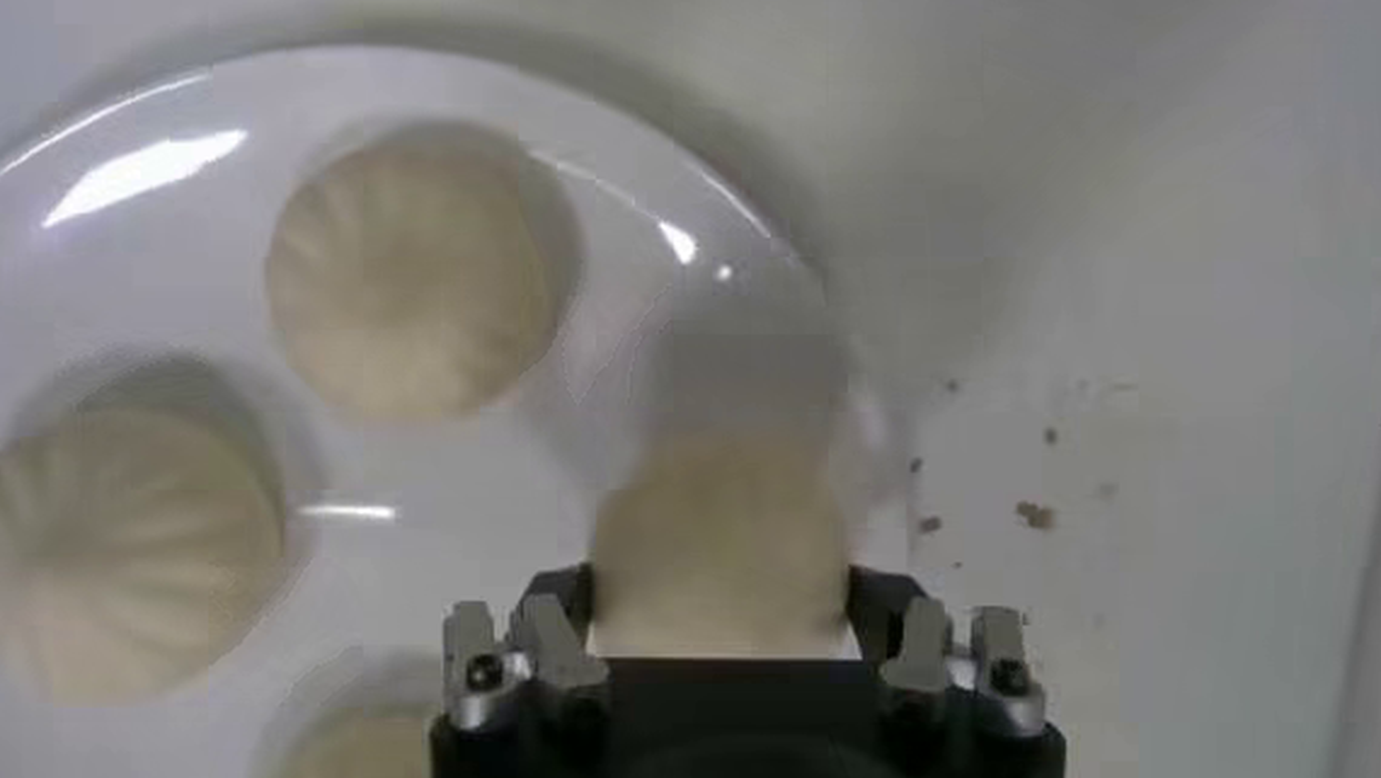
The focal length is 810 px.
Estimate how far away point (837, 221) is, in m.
0.281
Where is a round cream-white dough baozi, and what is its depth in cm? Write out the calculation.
Location: (110, 558)
Endpoints: (54, 427), (172, 685)
Span in the image = √((172 − 54)² + (685 − 427)²) = 284 px
True span ≈ 7.5 cm
Depth = focal length × true span / span in the image = 810 × 7.5 / 284 = 21.4 cm
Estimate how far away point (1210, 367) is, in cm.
30.6
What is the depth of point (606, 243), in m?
0.253
